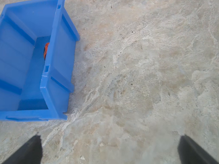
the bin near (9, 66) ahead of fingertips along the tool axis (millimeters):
231
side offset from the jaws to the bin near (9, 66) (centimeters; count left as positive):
23.0
